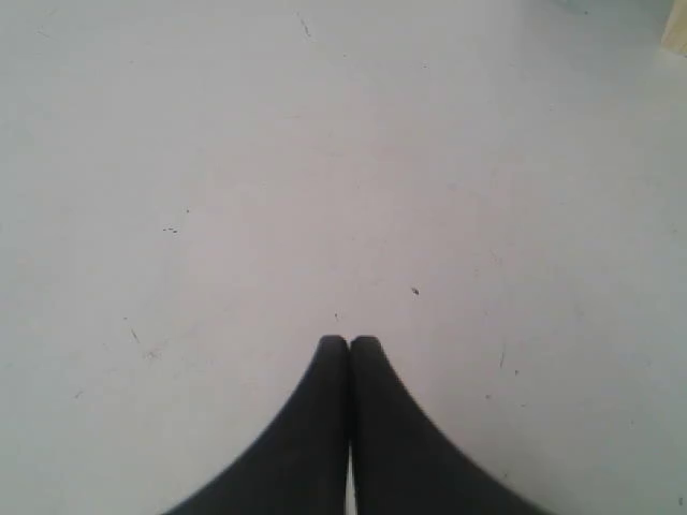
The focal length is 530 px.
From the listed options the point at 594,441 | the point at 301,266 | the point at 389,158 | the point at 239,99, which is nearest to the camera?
the point at 594,441

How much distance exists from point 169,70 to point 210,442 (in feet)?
1.06

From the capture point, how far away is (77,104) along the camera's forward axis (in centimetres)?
42.3

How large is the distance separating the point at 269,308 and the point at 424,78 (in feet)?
0.73

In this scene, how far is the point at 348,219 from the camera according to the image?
1.036ft

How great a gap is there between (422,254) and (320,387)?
0.21 meters

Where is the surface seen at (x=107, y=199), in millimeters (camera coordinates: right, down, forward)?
(-155, -23, 352)

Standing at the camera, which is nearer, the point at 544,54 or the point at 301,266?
the point at 301,266

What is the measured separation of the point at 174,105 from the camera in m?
0.41

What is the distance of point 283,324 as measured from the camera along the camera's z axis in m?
0.27

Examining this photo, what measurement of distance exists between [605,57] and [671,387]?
0.26 m

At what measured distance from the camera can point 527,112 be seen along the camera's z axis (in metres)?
0.36

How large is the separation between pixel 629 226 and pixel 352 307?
0.509ft

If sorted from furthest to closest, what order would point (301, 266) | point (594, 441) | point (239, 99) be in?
point (239, 99)
point (301, 266)
point (594, 441)

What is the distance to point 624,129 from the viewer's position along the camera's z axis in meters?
0.34

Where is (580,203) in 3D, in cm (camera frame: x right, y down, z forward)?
(13.5, -1.7, 30.2)

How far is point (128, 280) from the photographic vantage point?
0.30 metres

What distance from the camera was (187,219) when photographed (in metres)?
0.33

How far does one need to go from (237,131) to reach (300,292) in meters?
0.16

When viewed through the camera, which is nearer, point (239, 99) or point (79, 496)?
point (79, 496)

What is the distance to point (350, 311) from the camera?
0.27 metres

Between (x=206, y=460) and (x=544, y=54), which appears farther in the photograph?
(x=544, y=54)

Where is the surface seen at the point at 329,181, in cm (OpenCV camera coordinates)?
(-0.8, -3.4, 34.0)
